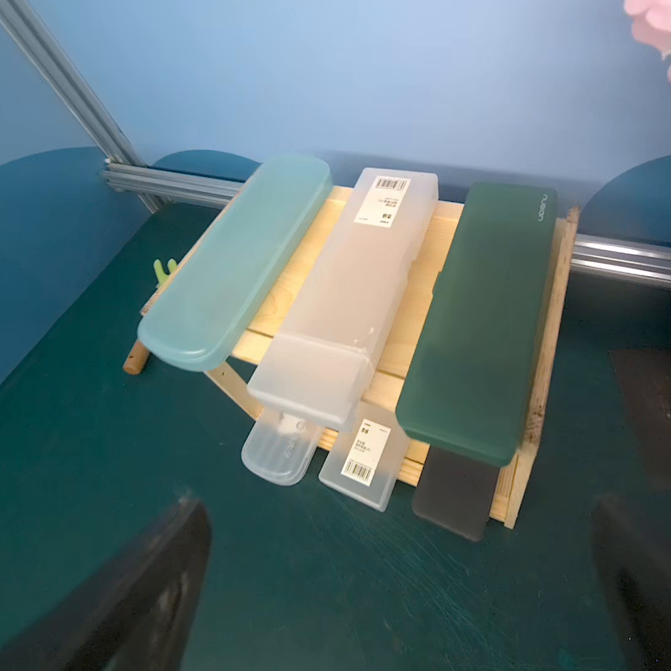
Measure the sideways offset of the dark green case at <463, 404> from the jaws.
The off-center distance of the dark green case at <463, 404> from the gripper centerline is 41 mm right.
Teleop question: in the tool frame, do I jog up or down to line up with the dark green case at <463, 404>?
For pointing at the dark green case at <463, 404>, the required vertical shift in the tool frame is down.
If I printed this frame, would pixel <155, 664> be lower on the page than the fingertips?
Yes.
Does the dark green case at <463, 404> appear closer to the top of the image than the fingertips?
Yes.
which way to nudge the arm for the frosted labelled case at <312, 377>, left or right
To line up with the frosted labelled case at <312, 377>, the gripper must shift left.
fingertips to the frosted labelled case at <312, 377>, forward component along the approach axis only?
The approach depth from the fingertips to the frosted labelled case at <312, 377> is about 154 mm.
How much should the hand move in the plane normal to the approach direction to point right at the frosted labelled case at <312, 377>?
In the gripper's own frame, pointing the fingers straight at the frosted labelled case at <312, 377> calls for a shift of 53 mm left and 76 mm down.
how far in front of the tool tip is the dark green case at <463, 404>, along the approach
In the pointing direction, the distance still to close between the jaws and the dark green case at <463, 404> is 129 mm.
